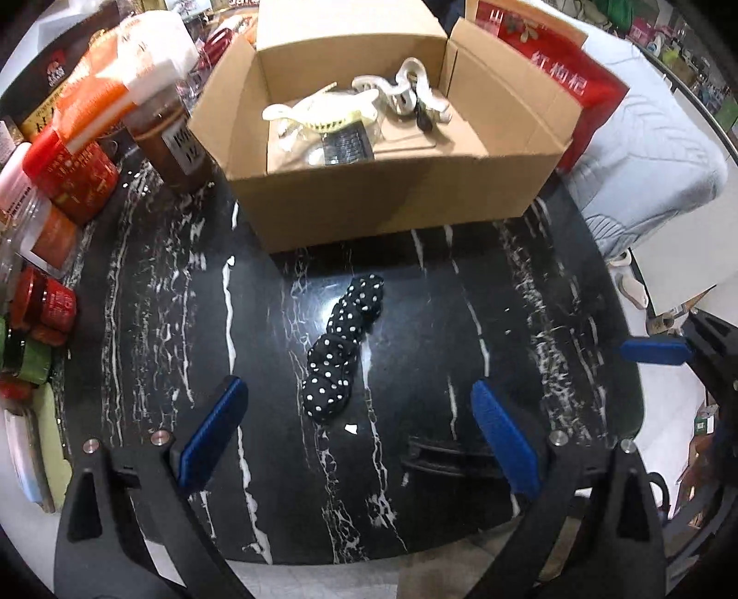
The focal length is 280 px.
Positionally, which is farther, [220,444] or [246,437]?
[246,437]

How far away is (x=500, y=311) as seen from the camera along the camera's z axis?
19.3 cm

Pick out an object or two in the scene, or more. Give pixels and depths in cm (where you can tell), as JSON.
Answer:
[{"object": "black white-veined marble worktop", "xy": [530, 294], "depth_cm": 19.7}, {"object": "silver metal clip", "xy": [411, 87], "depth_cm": 24.8}, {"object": "small black comb", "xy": [347, 144]}, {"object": "open brown cardboard box", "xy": [397, 203]}]

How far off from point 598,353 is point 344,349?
20.6 cm

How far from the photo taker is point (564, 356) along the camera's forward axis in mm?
176

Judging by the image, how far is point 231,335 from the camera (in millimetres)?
197

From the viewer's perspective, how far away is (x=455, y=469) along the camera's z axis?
6.12 inches

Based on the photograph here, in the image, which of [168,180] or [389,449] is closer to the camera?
[389,449]

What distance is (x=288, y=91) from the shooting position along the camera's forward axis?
27.1 centimetres

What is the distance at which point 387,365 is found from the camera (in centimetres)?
18.5

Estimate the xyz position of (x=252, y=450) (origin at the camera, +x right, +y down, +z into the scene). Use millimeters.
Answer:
(-79, 105, 170)

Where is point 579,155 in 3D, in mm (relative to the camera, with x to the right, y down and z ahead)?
(241, -166, 218)

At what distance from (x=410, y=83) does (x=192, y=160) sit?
0.828ft

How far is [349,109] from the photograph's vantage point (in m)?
0.249

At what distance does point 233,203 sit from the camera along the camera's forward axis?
0.797ft

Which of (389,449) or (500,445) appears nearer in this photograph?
(500,445)

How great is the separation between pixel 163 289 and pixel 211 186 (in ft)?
0.398

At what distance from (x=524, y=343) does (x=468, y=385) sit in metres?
0.055
